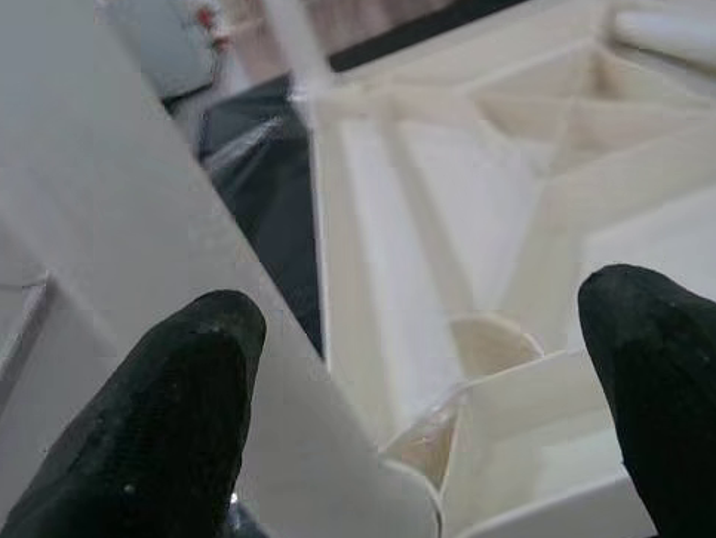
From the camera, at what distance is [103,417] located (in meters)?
0.069

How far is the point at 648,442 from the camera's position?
0.256 feet

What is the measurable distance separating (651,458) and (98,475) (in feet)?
0.217

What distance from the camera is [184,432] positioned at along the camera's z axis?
0.073 metres

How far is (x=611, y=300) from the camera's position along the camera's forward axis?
8.8 cm

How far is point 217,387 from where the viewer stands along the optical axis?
0.083 m

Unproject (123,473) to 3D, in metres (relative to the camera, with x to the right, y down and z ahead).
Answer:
(-0.024, 0.021, 0.063)

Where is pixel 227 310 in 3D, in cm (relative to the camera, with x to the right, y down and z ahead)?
(-2.0, 0.6, 9.4)

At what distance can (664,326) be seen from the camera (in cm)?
7.4

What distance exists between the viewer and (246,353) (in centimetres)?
9.4

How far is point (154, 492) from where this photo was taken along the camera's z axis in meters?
0.065

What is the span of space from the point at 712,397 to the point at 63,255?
0.365 ft

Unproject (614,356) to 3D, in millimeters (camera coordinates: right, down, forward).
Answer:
(36, 12, 85)

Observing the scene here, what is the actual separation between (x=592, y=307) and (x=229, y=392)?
2.23 inches

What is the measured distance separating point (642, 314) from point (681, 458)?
0.018 metres

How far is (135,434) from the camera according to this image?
0.067 m
